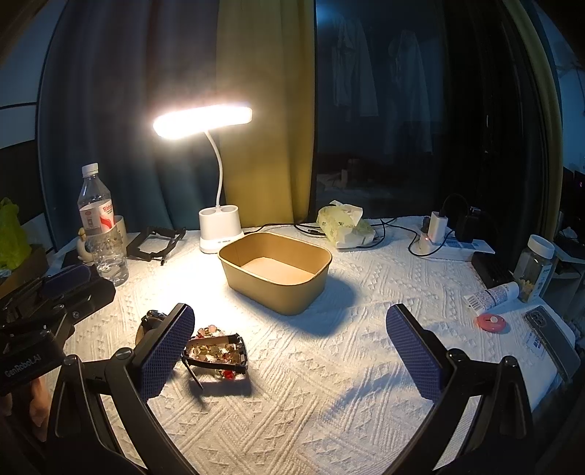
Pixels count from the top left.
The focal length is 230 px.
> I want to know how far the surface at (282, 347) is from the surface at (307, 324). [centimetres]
4.8 cm
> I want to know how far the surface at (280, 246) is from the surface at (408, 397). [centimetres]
30.2 cm
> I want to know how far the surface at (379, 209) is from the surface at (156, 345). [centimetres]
64.0 cm
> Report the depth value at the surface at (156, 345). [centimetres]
7.0 cm
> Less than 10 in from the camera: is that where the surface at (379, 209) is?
no
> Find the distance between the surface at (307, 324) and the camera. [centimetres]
27.0 cm
